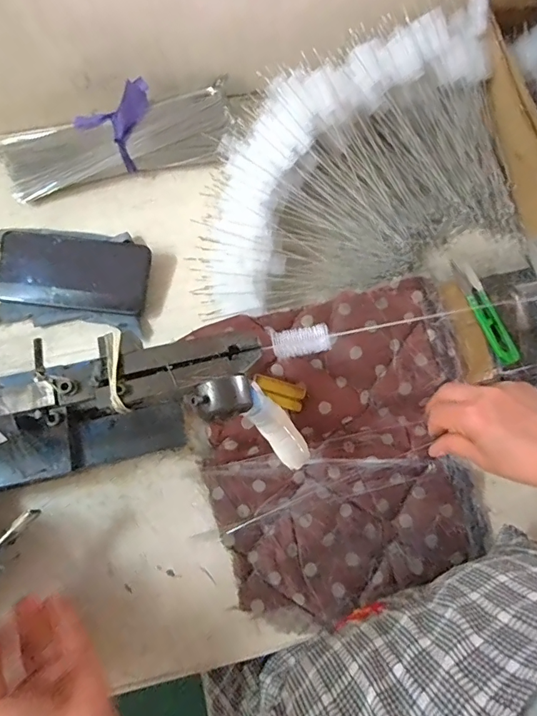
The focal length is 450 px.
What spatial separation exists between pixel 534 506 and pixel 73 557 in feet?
1.496

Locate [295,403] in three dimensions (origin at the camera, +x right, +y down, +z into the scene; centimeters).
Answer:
(2.5, 4.1, 41.0)

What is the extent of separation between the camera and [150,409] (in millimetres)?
423

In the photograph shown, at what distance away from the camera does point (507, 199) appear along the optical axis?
1.679 feet

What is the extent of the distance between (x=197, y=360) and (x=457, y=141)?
0.408m

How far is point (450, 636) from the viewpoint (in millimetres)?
253

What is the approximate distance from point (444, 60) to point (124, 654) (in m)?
0.681

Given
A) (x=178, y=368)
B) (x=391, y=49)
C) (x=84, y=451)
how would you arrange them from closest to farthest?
(x=178, y=368), (x=84, y=451), (x=391, y=49)

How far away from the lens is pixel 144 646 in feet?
1.383

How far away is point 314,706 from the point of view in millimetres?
253

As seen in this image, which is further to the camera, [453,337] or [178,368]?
[453,337]

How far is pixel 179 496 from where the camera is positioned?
456 mm

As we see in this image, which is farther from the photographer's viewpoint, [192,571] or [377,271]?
[377,271]

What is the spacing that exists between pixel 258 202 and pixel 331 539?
33.7 cm

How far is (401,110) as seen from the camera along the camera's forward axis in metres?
0.492

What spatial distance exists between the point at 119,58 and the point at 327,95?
230mm

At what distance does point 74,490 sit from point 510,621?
15.13 inches

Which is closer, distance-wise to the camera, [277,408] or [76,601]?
[277,408]

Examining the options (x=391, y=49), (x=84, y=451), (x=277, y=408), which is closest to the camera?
(x=277, y=408)

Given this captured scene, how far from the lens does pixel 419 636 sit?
26.4 centimetres

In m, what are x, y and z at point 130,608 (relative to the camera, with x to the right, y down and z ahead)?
(-0.128, 0.232, 0.428)

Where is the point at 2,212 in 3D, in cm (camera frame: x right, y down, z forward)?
(-30.6, -16.8, 52.3)

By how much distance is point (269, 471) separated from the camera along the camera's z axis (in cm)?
44.5
